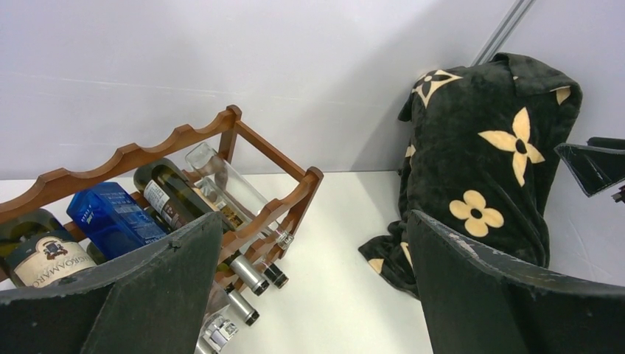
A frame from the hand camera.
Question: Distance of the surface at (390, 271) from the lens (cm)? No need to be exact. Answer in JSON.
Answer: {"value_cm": 78}

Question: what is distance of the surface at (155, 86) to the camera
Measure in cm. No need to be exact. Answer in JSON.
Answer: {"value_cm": 63}

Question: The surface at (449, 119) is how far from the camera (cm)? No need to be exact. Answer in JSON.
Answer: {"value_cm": 75}

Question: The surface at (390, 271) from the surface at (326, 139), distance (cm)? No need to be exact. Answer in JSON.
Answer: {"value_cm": 40}

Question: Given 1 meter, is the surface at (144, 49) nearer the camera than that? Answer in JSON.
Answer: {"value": true}

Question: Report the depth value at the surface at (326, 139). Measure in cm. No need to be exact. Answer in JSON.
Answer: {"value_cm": 91}

